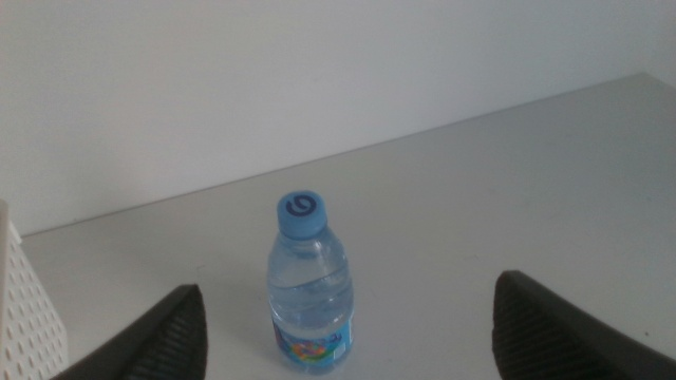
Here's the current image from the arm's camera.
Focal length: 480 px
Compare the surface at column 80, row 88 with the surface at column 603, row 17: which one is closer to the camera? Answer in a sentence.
The surface at column 80, row 88 is closest.
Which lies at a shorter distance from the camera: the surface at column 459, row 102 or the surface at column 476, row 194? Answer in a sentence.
Pretty sure it's the surface at column 476, row 194.
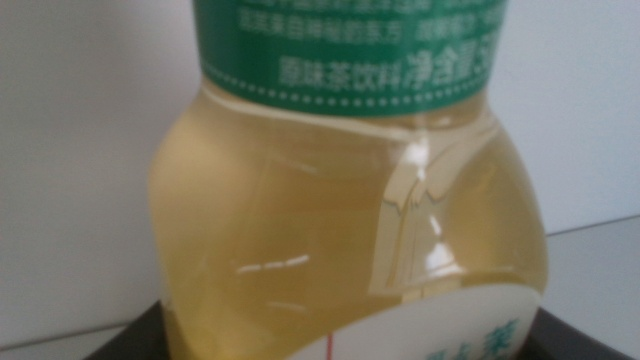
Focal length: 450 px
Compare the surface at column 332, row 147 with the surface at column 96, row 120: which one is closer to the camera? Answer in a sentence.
The surface at column 96, row 120 is closest.
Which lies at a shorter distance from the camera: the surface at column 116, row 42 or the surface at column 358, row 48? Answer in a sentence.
Pretty sure it's the surface at column 116, row 42.
